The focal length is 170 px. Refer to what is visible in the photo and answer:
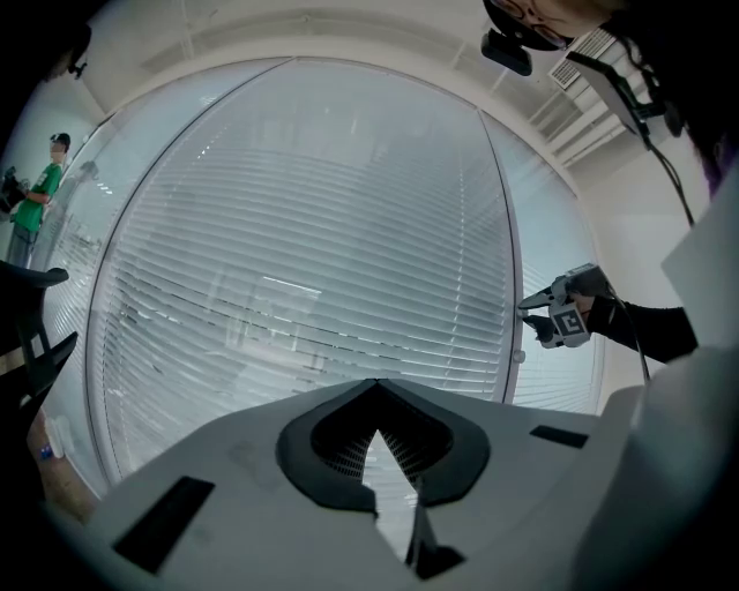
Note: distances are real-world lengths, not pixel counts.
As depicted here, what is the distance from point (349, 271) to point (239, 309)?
18.0cm

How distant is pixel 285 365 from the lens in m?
0.228

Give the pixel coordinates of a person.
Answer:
(35, 196)

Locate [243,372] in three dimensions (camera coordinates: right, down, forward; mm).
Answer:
(-190, 116, 210)

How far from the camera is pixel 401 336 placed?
275 millimetres

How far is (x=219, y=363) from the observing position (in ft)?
0.665

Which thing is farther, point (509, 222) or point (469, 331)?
point (509, 222)

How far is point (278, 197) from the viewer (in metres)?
0.269

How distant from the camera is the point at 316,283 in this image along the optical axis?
0.849ft

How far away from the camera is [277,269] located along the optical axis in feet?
0.815

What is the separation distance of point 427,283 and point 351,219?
177mm

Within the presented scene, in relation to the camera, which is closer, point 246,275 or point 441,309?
point 246,275

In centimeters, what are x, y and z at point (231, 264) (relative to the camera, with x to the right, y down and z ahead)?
(-22.3, -4.7, 23.2)

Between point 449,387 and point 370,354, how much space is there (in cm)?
16.6

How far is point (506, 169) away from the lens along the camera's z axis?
0.493 meters

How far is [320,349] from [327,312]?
2.20 inches

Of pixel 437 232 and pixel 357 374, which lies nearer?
pixel 357 374

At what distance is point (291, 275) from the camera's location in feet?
0.827
